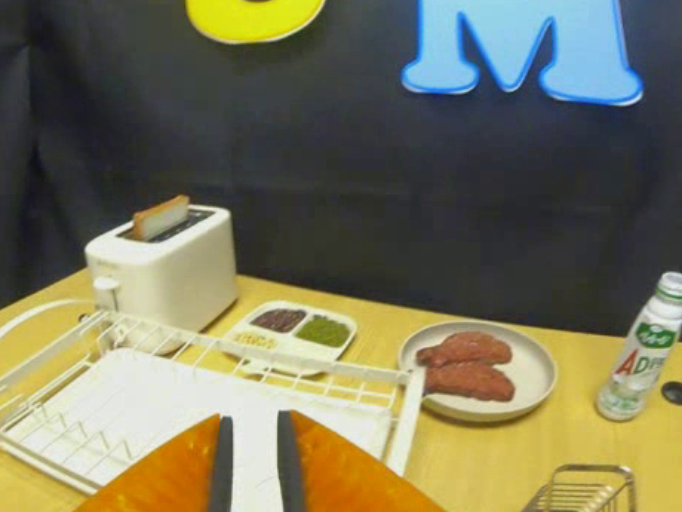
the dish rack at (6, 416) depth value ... 40 centimetres.
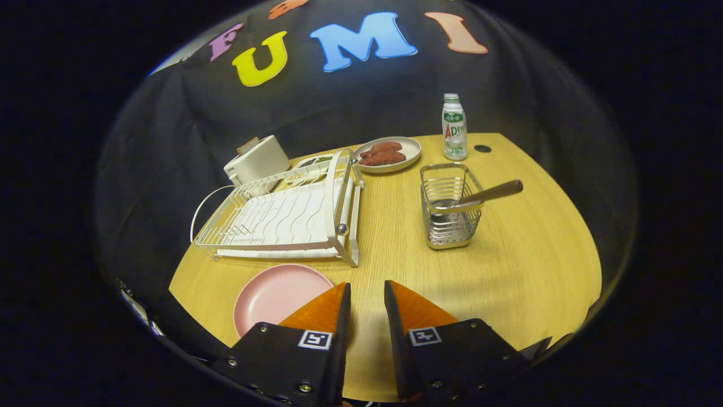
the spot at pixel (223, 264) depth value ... 32 centimetres.
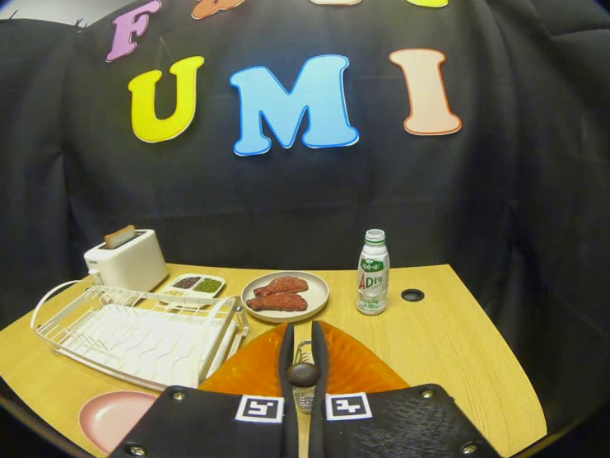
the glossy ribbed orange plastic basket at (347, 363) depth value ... 10 centimetres.
